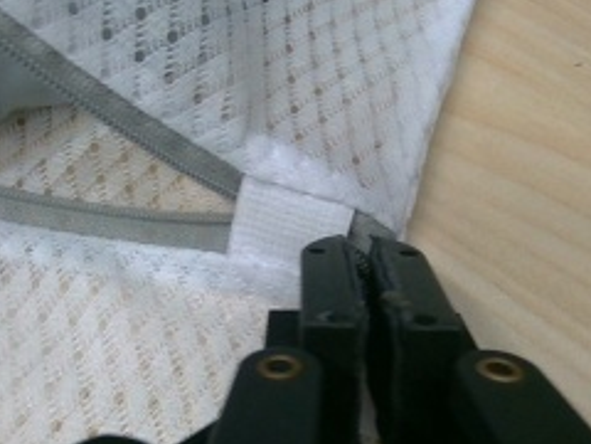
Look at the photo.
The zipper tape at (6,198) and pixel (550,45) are 147 millimeters apart.
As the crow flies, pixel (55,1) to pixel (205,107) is 35 millimeters.
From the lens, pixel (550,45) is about 148 millimeters away.
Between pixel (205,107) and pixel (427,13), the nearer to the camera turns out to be pixel (205,107).
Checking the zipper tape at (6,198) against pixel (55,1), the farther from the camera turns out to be the zipper tape at (6,198).
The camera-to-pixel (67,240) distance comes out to 126 millimeters.
